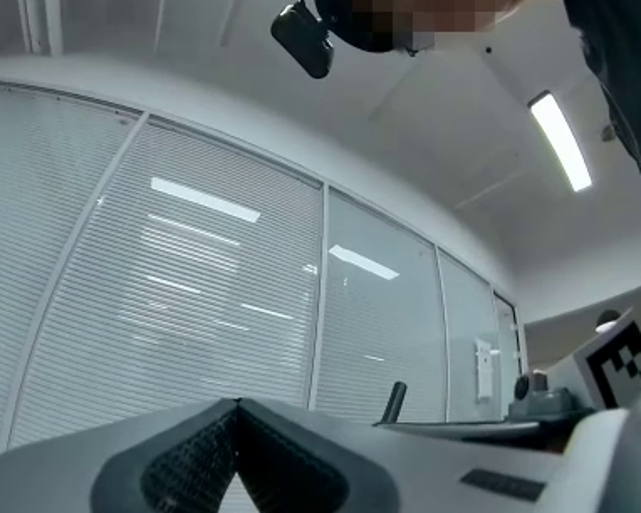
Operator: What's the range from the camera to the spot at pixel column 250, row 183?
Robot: 126 cm.
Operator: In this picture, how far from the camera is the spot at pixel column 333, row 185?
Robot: 161 cm.
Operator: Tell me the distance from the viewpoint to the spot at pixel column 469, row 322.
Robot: About 212 cm from the camera.
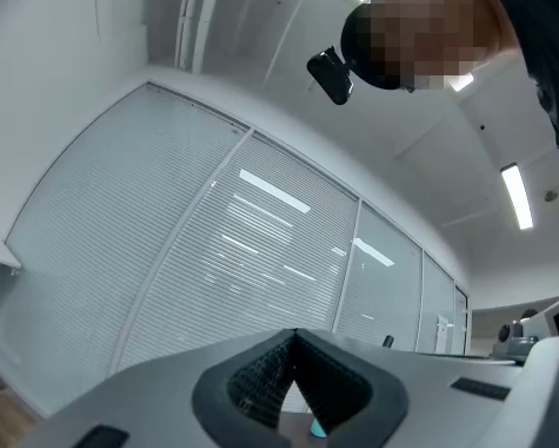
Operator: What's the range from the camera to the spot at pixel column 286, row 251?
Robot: 110 cm.
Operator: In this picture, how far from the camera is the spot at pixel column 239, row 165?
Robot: 120 cm.
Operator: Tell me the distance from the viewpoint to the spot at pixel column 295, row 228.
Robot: About 119 cm from the camera.
